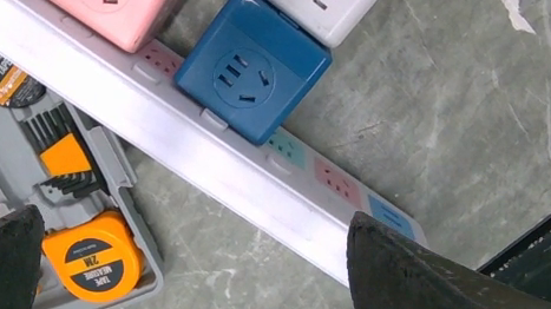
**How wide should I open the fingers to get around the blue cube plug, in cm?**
5.8

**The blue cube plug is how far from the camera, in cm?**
25.4

